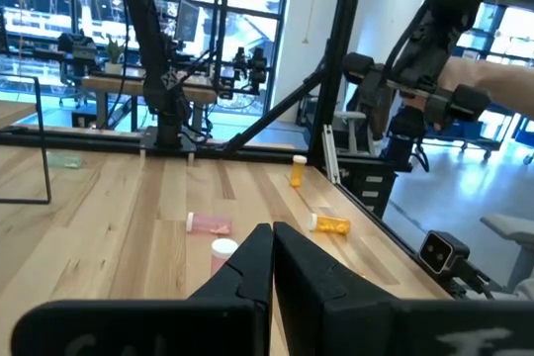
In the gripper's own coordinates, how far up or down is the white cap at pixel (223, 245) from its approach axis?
down 11.6 centimeters
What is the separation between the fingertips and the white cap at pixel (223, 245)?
21.9 centimeters
